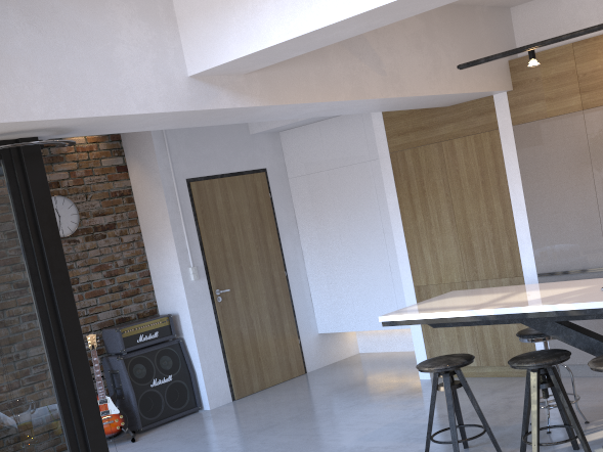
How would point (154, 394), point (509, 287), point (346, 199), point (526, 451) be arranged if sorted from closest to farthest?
point (526, 451) → point (509, 287) → point (154, 394) → point (346, 199)

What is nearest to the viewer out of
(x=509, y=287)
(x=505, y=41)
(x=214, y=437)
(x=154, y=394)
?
(x=509, y=287)

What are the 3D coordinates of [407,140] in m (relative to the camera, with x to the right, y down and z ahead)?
(0.89, -0.71, 7.59)

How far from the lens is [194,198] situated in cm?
857

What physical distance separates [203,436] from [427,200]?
267 cm

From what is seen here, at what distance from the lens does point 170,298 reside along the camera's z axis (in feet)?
28.0

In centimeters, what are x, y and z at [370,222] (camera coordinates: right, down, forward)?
(66, -3, 874)

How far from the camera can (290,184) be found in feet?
30.9

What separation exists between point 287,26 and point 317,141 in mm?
4908

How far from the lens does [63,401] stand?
15.1 ft

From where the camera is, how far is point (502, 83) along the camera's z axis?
6.72 m

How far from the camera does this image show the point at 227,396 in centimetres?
856

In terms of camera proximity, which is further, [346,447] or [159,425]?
[159,425]

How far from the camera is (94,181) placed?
27.7ft

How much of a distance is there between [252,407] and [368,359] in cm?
170

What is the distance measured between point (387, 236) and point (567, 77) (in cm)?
267

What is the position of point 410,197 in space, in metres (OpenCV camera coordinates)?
(0.92, -0.24, 7.66)

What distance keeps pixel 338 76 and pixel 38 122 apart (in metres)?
1.95

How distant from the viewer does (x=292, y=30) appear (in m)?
4.15

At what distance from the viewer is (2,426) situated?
14.7 feet

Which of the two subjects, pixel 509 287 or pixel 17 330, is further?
pixel 509 287

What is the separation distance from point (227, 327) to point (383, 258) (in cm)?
162

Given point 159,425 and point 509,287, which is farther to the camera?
point 159,425
